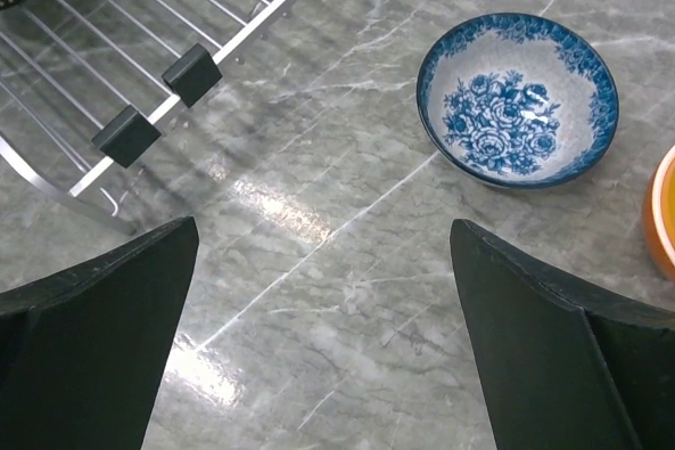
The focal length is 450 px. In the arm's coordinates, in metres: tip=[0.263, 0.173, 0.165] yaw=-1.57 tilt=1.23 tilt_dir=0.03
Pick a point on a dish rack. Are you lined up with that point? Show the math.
Dish rack: pixel (50, 80)
Spot straight below the gripper: (352, 283)
Gap right in the picture ≈ -0.233 m
Gap up in the picture ≈ 0.154 m
Picture right, in the arm's axes = (cos(yaw), sin(yaw)) = (cos(-1.57), sin(-1.57)) = (0.001, -1.000)
Picture up, in the arm's axes = (-sin(yaw), cos(yaw)) = (1.000, 0.001)
Move = gap right * picture right + gap up * picture up = -0.233 * (0.001, -1.000) + 0.154 * (1.000, 0.001) = (0.154, 0.233) m
Target = tip + move = (0.263, 0.173) + (0.154, 0.233) = (0.417, 0.406) m
Distance to move = sqrt(0.154^2 + 0.233^2) = 0.279 m
Lined up (within 0.02 m)? 0.279 >= 0.02, so no
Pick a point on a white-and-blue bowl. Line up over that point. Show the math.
White-and-blue bowl: pixel (518, 97)
Spot straight below the gripper: (352, 283)
Gap right in the picture ≈ 0.120 m
Gap up in the picture ≈ 0.125 m
Picture right, in the arm's axes = (cos(yaw), sin(yaw)) = (cos(-1.57), sin(-1.57)) = (0.001, -1.000)
Picture up, in the arm's axes = (-sin(yaw), cos(yaw)) = (1.000, 0.001)
Move = gap right * picture right + gap up * picture up = 0.120 * (0.001, -1.000) + 0.125 * (1.000, 0.001) = (0.125, -0.120) m
Target = tip + move = (0.263, 0.173) + (0.125, -0.120) = (0.388, 0.053) m
Distance to move = sqrt(0.125^2 + (-0.120)^2) = 0.173 m
Lined up before moving (within 0.02 m)? 0.173 >= 0.02, so no
